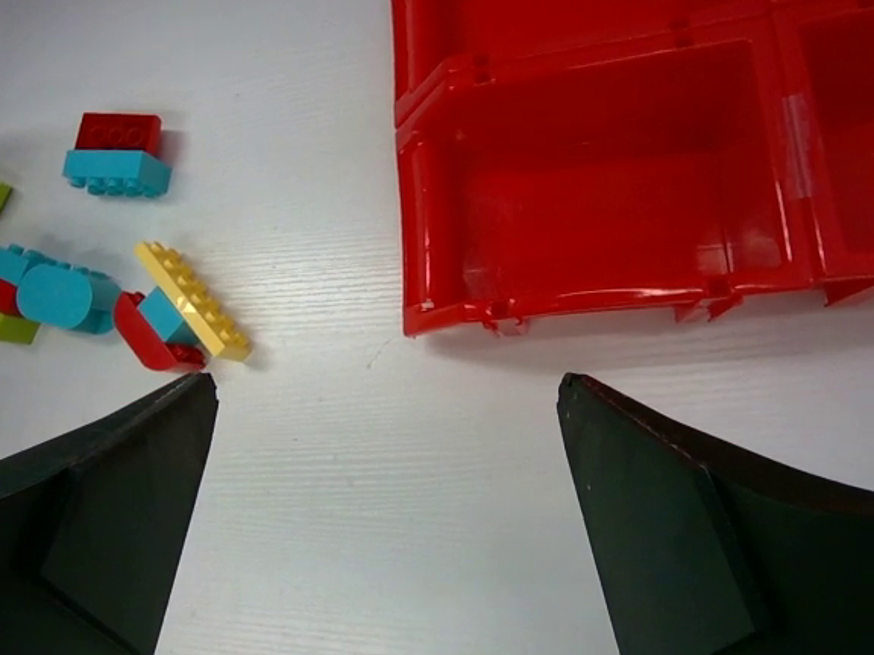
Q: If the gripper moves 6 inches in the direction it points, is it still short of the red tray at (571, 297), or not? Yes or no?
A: No.
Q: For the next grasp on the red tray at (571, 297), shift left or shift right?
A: Right.
